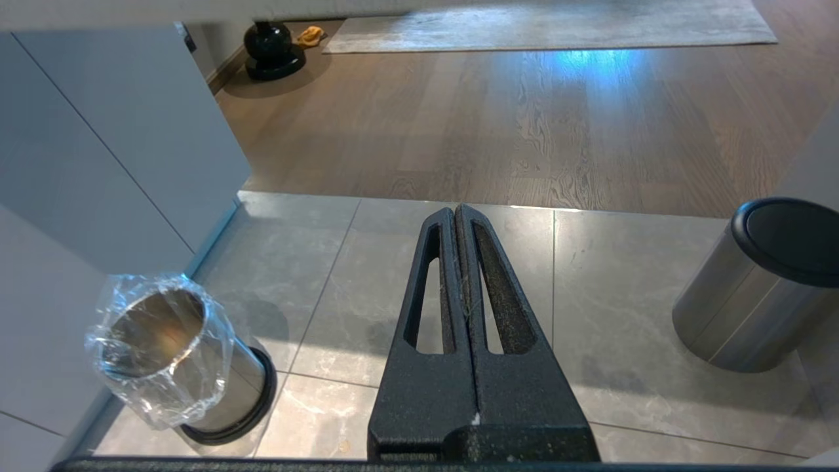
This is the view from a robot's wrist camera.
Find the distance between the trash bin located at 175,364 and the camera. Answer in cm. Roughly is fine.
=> 67 cm
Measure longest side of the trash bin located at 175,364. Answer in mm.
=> 369 mm
